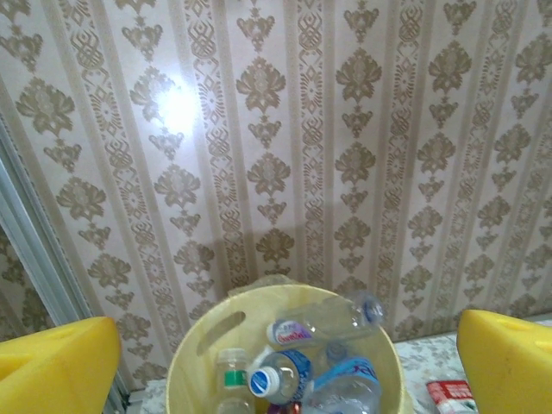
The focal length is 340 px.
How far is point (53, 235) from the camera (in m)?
0.511
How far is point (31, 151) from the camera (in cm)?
45.6
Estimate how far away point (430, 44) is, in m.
0.475
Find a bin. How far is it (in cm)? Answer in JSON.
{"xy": [236, 323], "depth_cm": 49.6}
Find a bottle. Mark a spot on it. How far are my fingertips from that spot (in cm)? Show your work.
Where the fingertips would meet: at (285, 330), depth ~ 9.4 cm
Bottle: at (351, 316), depth ~ 39.4 cm
Forward = object depth - fingertip depth = 39.4 - 9.4 = 30.0 cm
Right of the fingertips ~ 8.3 cm
Down from the fingertips ~ 9.4 cm
Total distance = sqrt(forward**2 + right**2 + down**2) = sqrt(30.0**2 + 8.3**2 + 9.4**2) = 32.5 cm
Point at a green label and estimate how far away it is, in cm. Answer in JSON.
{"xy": [235, 379], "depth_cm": 44.6}
